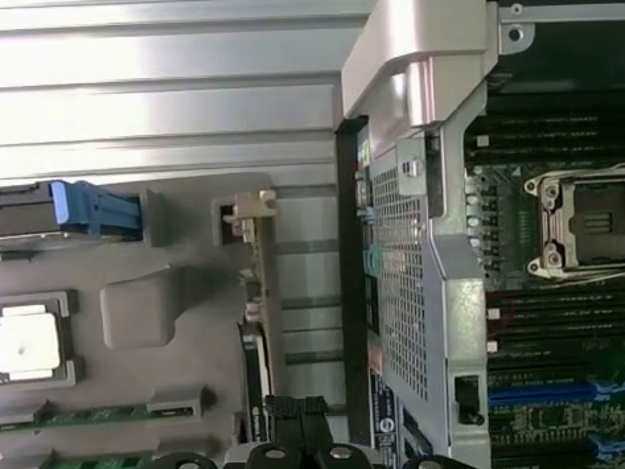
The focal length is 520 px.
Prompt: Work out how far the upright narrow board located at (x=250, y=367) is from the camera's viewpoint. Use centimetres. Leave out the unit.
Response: 28.7

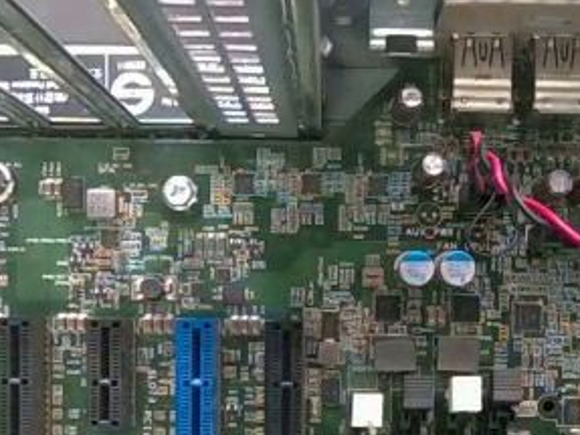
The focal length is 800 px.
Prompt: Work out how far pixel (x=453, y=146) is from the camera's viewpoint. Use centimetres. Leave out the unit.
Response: 18.9

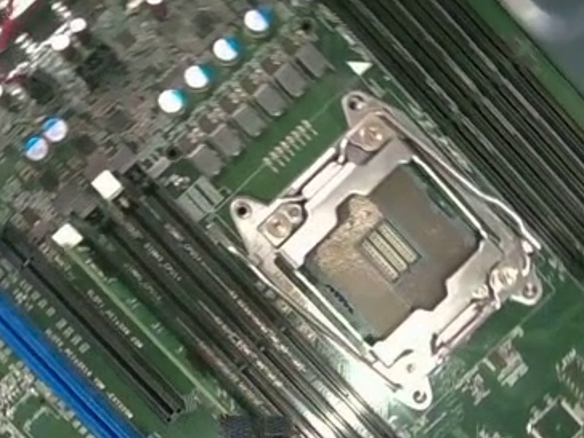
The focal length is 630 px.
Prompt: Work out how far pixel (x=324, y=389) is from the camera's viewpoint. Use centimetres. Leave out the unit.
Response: 22.9

